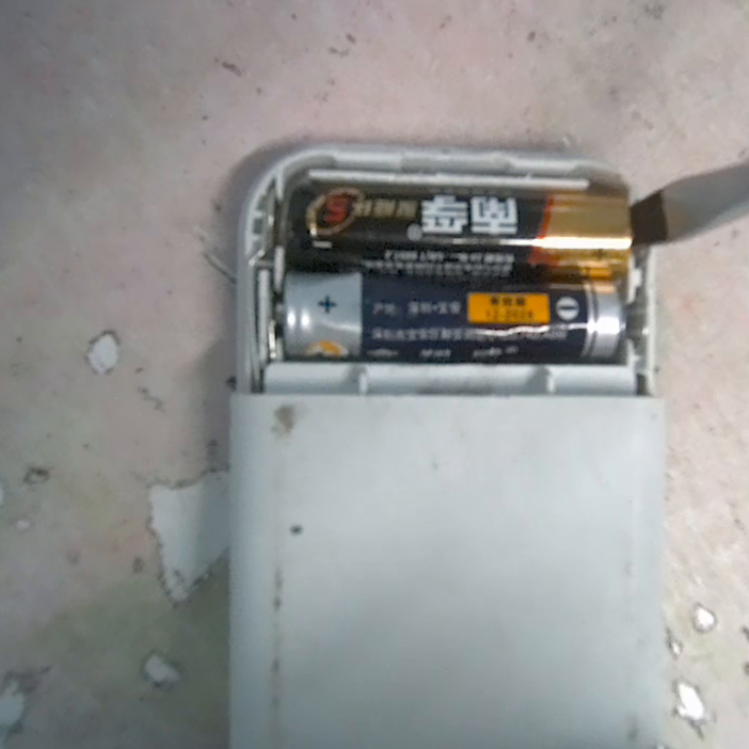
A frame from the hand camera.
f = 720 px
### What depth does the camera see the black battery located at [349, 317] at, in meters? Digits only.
0.089

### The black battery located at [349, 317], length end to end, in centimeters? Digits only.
4.3

